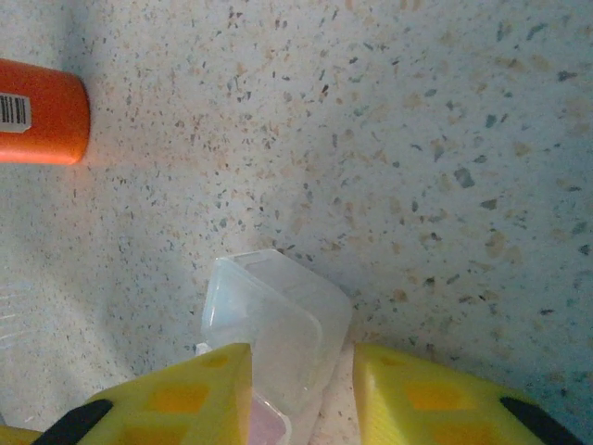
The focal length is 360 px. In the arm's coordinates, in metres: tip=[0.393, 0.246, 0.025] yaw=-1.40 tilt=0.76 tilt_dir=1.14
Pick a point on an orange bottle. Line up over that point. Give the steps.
Orange bottle: pixel (44, 102)
Where the gripper would land: (303, 361)
Offset right in the image ≈ -0.156 m
Offset up in the image ≈ 0.093 m
Image right, in the arm's axes = (cos(yaw), sin(yaw)) = (cos(-1.40), sin(-1.40)) = (0.170, -0.985)
Image up, in the arm's axes = (-sin(yaw), cos(yaw)) = (0.985, 0.170)
Move = offset right × image right + offset up × image up = -0.156 × (0.170, -0.985) + 0.093 × (0.985, 0.170) = (0.065, 0.169) m
Goal = tip + move = (0.393, 0.246) + (0.065, 0.169) = (0.458, 0.415) m
Distance to move = √(0.065² + 0.169²) = 0.181 m
Already lined up (within 0.02 m)? 0.181 ≥ 0.02, so no
